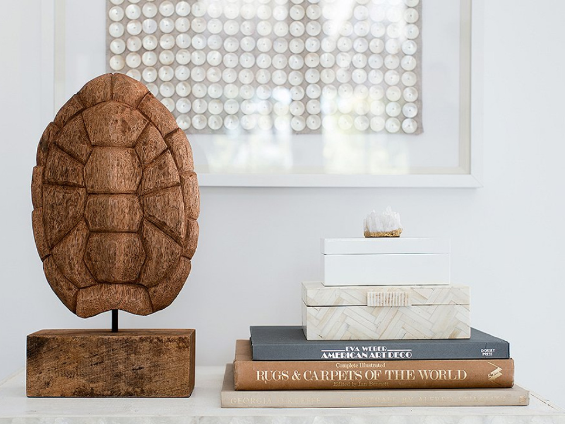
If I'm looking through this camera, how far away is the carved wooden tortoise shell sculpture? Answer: 42.1 inches
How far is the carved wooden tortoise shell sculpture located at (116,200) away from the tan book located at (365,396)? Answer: 13.4 inches
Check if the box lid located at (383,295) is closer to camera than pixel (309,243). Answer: Yes
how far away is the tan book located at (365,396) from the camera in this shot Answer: 40.3 inches
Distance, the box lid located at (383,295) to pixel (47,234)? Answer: 14.9 inches
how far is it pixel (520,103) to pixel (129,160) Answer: 22.4 inches
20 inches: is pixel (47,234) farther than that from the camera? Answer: Yes
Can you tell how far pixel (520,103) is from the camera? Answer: 52.3 inches
